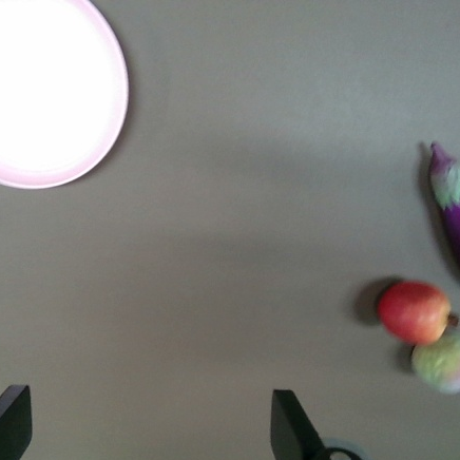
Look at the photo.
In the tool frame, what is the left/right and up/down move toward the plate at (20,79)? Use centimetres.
Left 14.7 cm; up 21.8 cm
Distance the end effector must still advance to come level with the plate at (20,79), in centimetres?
26.2 cm
